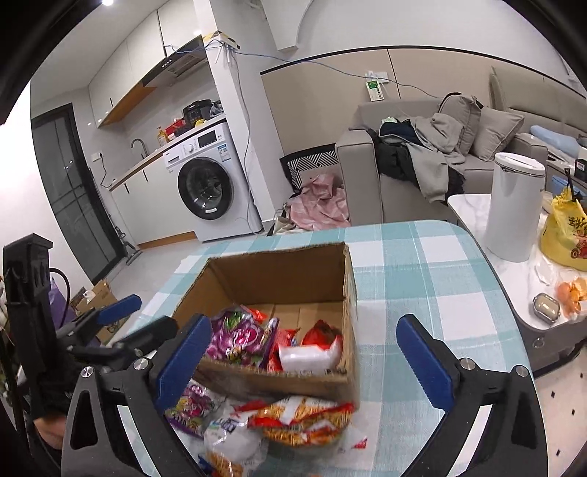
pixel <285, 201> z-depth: 7 ft
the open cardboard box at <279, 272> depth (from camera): 1 ft
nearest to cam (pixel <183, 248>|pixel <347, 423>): pixel <347, 423>
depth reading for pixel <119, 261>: 7 ft
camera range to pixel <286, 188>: 7 ft
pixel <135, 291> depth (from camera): 5 ft
